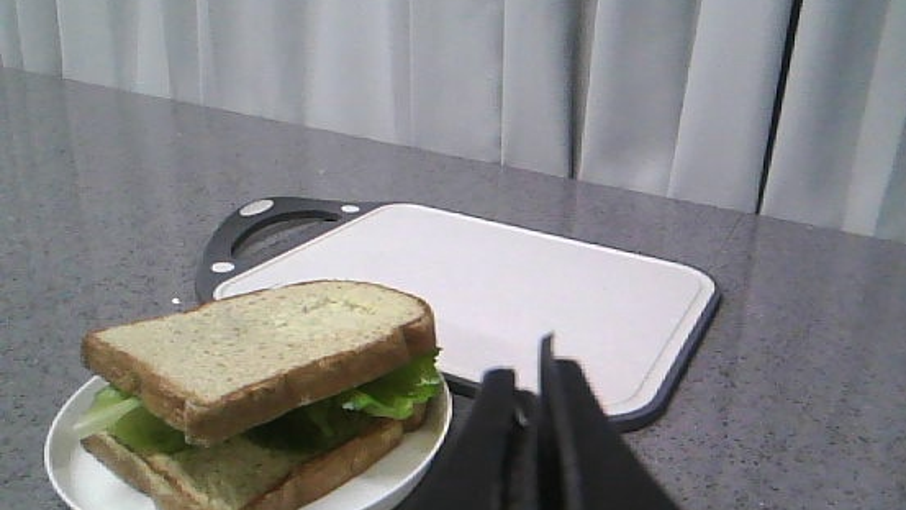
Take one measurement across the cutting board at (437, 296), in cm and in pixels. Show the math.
Physical size ≈ 35.8 cm
Edges: (210, 243), (690, 355)
Size in the image = √((690 − 210)² + (355 − 243)²) = 493 px
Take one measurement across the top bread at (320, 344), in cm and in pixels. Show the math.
Physical size ≈ 13.7 cm
Edges: (130, 393), (432, 316)
Size in the image = √((432 − 130)² + (393 − 316)²) = 312 px
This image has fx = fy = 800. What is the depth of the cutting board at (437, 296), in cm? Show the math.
Distance from the camera = focal length × physical size ÷ size in the image = 800 × 35.8 ÷ 493 = 58.1 cm
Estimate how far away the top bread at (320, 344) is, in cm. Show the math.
Distance from the camera = focal length × physical size ÷ size in the image = 800 × 13.7 ÷ 312 = 35.1 cm
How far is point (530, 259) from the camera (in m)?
0.632
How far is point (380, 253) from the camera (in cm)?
62.3
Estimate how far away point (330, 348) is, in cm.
36.4
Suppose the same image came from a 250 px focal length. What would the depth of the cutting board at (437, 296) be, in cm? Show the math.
Distance from the camera = focal length × physical size ÷ size in the image = 250 × 35.8 ÷ 493 = 18.2 cm
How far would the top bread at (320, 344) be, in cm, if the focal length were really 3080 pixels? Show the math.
Distance from the camera = focal length × physical size ÷ size in the image = 3080 × 13.7 ÷ 312 = 135.2 cm
